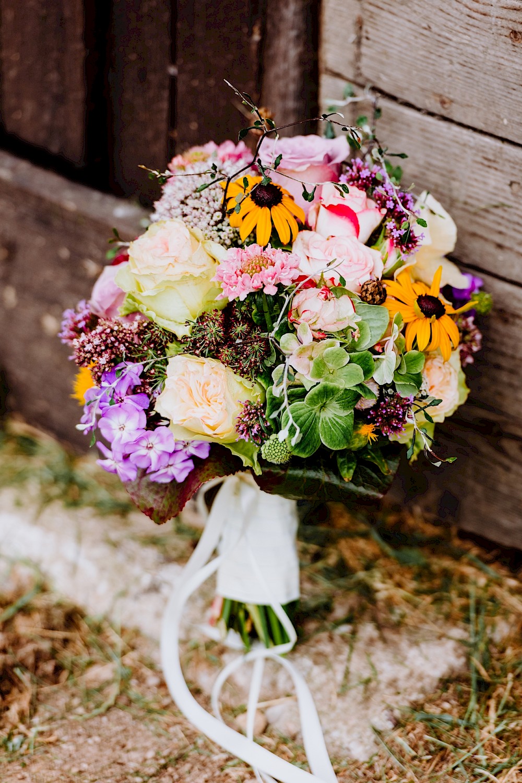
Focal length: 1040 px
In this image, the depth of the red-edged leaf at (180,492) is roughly 74 cm.
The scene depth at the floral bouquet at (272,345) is 70 cm.
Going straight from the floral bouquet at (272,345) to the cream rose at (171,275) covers 8 cm.
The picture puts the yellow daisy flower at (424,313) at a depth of 72 cm.
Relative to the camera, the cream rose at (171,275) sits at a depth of 70 cm.
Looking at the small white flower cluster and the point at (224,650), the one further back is the point at (224,650).
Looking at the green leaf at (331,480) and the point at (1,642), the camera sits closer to the green leaf at (331,480).
